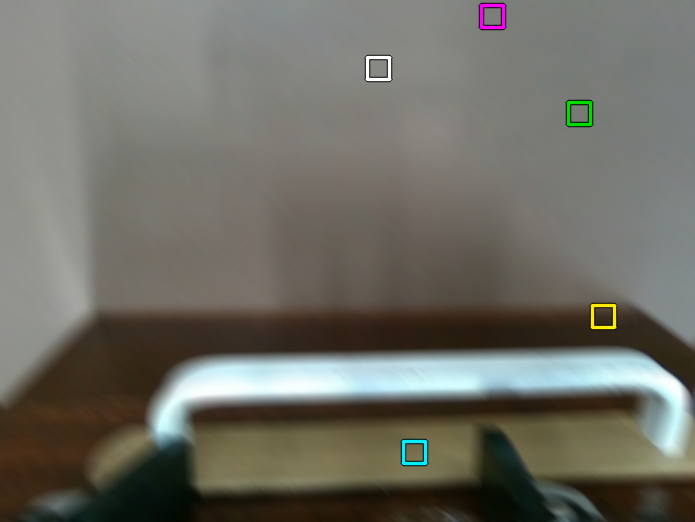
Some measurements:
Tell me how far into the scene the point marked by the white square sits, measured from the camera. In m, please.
Maybe 0.253 metres.
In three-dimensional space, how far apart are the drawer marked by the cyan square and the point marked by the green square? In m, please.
Straight line: 0.212 metres.
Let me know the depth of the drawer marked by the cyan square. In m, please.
Depth: 0.153 metres.
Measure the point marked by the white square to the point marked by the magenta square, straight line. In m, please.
I get 0.063 metres.
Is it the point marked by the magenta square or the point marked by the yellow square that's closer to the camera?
The point marked by the magenta square is closer.
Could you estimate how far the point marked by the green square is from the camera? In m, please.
Close to 0.265 metres.
